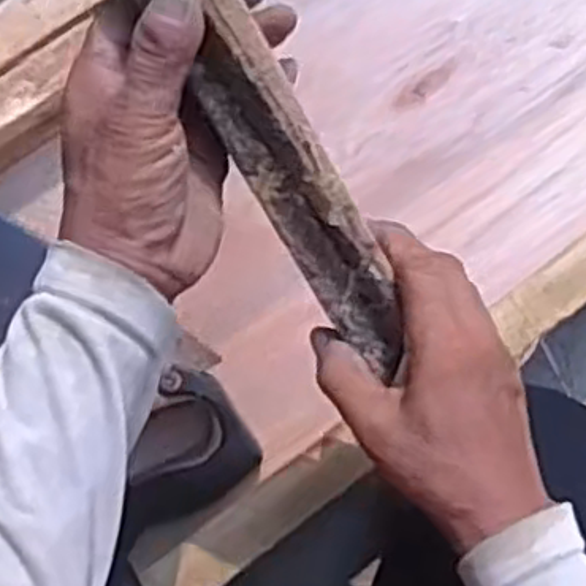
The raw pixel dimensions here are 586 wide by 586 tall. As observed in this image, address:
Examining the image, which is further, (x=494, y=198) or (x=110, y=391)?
(x=494, y=198)

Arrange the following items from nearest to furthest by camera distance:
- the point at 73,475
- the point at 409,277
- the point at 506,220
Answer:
the point at 73,475
the point at 409,277
the point at 506,220

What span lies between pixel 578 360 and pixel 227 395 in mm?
257

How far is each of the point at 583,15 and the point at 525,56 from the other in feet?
0.176

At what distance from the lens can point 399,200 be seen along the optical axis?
2.319ft

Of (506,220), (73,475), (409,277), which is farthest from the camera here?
(506,220)

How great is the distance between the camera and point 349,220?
456mm

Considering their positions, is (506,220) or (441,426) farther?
(506,220)

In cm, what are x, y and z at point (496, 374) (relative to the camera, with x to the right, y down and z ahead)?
(9.7, 3.8, 47.0)

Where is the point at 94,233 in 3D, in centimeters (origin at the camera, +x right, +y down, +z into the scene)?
(-8.0, -2.5, 41.4)

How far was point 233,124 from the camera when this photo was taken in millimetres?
446

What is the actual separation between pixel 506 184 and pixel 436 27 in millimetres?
130

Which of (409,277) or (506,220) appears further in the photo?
(506,220)

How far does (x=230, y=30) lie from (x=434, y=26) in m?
0.346

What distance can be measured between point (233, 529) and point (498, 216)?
27.6cm

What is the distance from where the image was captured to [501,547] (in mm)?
448

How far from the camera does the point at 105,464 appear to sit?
427 millimetres

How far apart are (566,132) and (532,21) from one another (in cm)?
8.9

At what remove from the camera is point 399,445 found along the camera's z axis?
46.0 centimetres

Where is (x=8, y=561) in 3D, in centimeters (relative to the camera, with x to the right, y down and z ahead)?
(-10.7, 10.1, 40.0)

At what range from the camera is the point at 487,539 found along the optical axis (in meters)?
0.451

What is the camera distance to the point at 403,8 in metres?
0.725

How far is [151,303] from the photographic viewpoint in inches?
17.03
